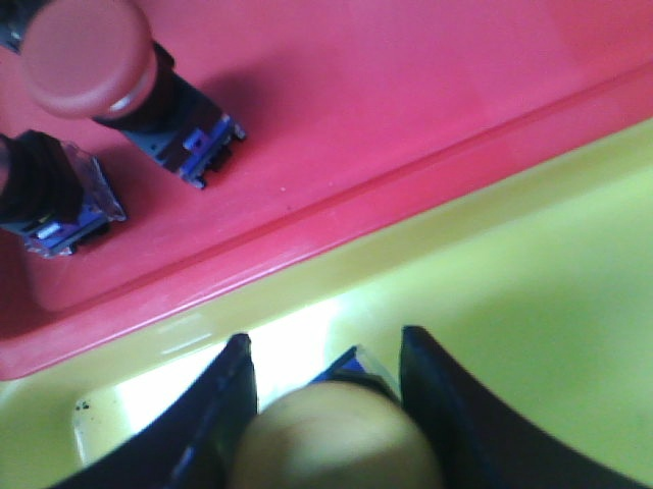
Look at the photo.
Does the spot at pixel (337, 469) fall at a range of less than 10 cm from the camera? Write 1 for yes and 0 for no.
1

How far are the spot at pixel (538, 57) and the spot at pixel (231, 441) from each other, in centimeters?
18.1 cm

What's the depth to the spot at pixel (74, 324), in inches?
6.9 in

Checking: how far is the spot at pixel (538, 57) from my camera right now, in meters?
0.197 m

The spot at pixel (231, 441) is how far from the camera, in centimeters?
8.6 cm

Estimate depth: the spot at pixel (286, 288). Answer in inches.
7.1 in

